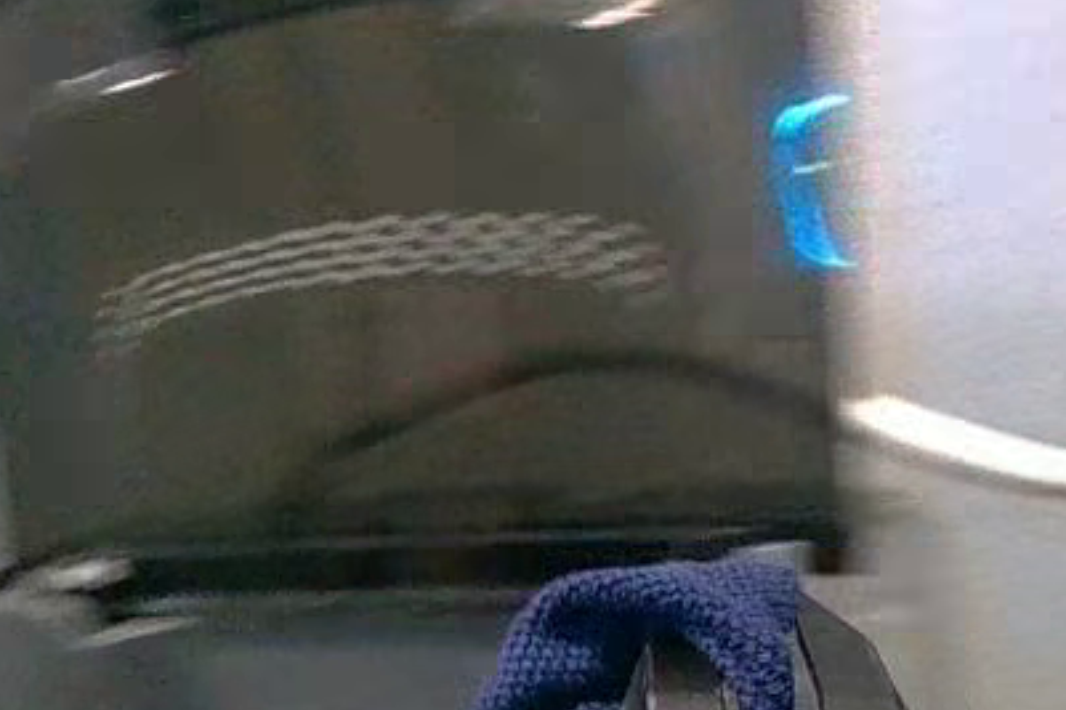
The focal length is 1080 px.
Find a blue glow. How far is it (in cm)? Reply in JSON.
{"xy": [798, 120], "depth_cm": 41.4}
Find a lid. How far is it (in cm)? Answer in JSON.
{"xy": [373, 224], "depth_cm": 46.8}
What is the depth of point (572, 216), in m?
0.445
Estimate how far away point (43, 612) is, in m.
0.490
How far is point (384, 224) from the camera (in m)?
0.467
